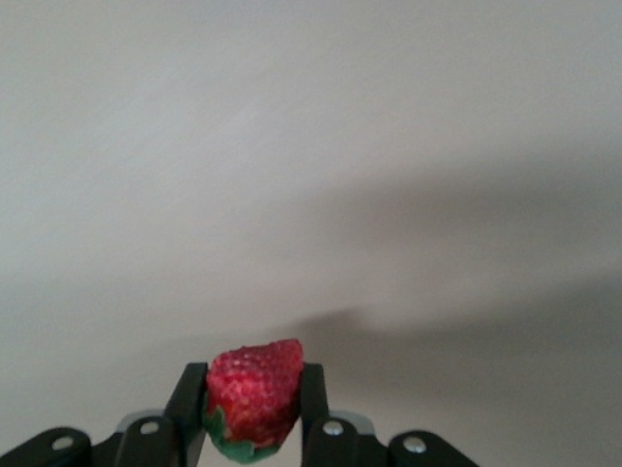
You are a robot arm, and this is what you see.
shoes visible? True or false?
False
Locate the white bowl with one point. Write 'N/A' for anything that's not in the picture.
N/A
Give a pixel on a red strawberry, and its distance along the optical axis in cm. Write 'N/A' for anything that's not in the picture.
(254, 395), 12.9 cm
